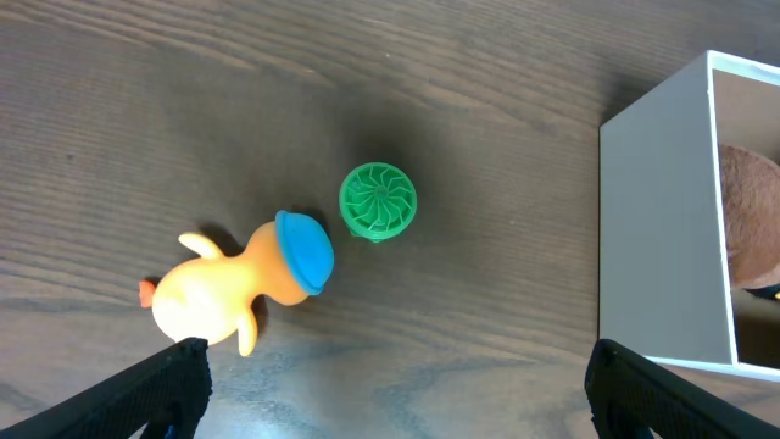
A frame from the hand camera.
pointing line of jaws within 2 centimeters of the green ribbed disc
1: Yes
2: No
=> 2
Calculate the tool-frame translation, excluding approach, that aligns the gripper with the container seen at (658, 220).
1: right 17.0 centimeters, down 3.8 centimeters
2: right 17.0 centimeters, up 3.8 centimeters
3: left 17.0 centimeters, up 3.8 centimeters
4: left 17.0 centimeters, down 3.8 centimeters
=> 1
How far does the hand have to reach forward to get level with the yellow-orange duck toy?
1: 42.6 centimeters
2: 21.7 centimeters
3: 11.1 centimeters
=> 3
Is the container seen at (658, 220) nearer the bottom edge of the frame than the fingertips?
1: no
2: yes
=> 1
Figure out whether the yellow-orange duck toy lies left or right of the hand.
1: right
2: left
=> 2
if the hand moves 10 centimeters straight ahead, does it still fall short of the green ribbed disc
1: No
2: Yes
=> 2
